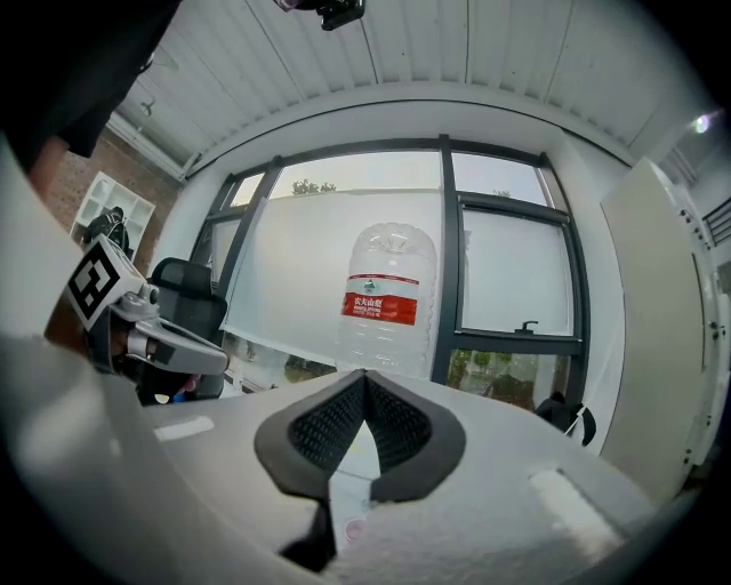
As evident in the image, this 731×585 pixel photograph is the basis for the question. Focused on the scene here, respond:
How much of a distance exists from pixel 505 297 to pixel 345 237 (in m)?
1.018

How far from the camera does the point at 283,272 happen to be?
3.877 ft

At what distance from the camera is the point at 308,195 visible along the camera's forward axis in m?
1.290

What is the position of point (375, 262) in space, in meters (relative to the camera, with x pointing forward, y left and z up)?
(0.385, -0.021, 0.062)

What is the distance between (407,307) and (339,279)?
758mm

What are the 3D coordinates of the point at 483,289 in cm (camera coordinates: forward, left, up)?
(80.8, -62.0, 0.1)

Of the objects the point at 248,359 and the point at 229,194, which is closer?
the point at 248,359

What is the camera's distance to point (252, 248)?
1326 mm

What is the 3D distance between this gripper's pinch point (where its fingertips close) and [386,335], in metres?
0.242

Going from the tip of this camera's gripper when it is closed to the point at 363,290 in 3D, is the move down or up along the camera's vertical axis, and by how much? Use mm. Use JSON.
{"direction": "up", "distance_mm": 51}

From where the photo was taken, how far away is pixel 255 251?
130.8 centimetres

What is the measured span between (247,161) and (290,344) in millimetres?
2185

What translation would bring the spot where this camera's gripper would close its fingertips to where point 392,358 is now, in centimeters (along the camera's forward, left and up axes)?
(22.8, -6.1, -8.6)

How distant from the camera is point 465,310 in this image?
81.0 cm

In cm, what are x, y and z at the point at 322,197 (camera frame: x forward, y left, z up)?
(124.7, 34.0, 73.2)

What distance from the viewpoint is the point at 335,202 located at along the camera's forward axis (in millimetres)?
1201

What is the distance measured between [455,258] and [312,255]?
0.893 metres

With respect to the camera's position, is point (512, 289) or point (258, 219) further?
point (258, 219)

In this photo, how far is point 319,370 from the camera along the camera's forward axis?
1.016m

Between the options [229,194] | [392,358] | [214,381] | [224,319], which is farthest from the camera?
[229,194]

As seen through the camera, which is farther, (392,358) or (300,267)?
(300,267)

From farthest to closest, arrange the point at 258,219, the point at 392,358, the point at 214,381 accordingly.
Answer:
the point at 258,219
the point at 392,358
the point at 214,381

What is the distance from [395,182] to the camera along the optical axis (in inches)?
44.37

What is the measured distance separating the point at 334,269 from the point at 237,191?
194.5 centimetres

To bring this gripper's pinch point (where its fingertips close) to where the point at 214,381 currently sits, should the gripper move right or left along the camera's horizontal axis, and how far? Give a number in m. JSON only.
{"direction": "left", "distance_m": 0.147}

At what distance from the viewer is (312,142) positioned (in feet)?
4.328

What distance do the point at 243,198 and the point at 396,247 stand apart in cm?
218.3
